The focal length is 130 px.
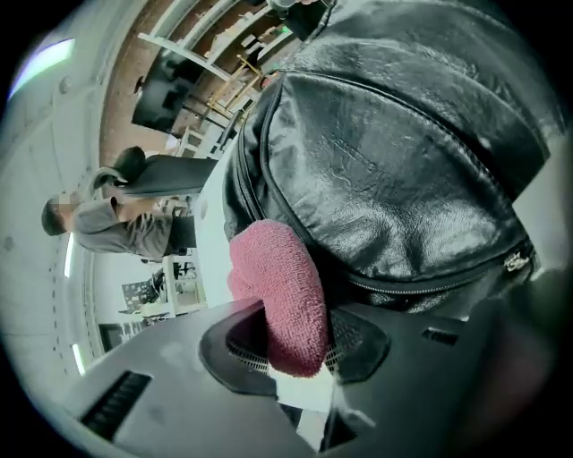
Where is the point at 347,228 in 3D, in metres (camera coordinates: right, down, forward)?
(0.044, 0.001, 0.098)

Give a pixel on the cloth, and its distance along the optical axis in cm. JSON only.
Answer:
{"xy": [281, 294], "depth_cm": 7.1}

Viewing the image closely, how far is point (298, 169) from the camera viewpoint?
129 millimetres

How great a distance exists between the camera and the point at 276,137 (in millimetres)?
136

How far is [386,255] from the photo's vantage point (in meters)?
0.07

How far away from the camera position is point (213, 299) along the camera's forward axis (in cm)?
29.2

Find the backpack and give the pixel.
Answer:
[394,151]

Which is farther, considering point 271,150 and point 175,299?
point 175,299

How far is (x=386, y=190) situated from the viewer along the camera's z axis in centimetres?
7.5

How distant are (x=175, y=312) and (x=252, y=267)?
4.563 ft

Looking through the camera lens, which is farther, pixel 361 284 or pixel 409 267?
pixel 361 284

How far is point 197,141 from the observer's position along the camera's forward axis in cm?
204.7

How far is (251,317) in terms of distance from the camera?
67 mm

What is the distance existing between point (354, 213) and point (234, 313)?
0.10 meters

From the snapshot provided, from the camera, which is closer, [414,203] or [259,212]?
[414,203]

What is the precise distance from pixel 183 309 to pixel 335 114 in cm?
151.3

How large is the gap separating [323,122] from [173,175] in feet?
1.81

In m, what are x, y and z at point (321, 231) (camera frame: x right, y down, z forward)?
(0.028, 0.003, 0.114)

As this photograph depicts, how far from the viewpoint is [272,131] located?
0.14 metres
